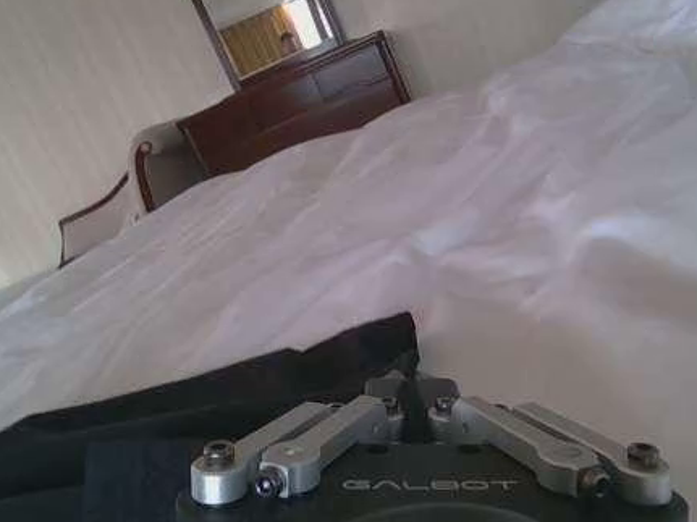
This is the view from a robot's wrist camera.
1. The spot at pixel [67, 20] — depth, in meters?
3.644
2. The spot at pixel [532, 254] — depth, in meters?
0.395
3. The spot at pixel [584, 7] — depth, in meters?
3.265
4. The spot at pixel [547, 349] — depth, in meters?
0.294
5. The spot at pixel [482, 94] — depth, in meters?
1.151
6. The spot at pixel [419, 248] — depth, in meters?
0.494
